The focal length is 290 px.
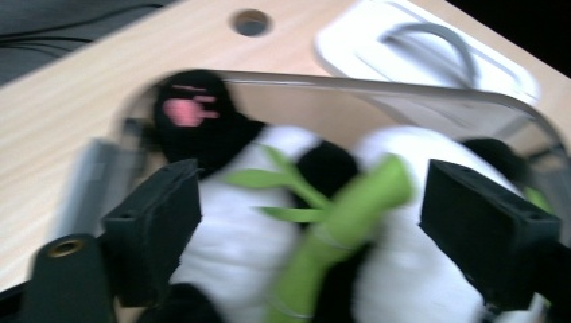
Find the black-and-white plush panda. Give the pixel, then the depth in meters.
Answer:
(270, 202), 0.142 meters

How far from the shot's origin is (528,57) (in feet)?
1.251

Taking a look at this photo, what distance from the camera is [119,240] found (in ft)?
0.206

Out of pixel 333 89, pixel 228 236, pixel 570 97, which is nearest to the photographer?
pixel 228 236

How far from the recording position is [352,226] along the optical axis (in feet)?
0.396

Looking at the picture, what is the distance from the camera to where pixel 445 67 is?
13.99 inches

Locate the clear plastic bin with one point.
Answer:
[377,90]

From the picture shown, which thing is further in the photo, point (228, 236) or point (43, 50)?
point (43, 50)

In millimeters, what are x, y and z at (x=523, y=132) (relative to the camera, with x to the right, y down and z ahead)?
(142, -17, 172)

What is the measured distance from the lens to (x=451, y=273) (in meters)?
0.129

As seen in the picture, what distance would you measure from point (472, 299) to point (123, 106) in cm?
31.8

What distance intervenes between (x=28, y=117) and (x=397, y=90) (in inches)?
13.04

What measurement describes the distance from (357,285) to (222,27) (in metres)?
0.323

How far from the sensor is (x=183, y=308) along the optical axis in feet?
0.388

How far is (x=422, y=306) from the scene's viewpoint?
0.130 m

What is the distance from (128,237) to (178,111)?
0.297 ft

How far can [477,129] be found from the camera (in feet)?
0.605

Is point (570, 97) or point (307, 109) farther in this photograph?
point (570, 97)

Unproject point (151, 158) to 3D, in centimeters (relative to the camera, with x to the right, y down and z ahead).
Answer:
(-6.8, -0.1, 14.9)
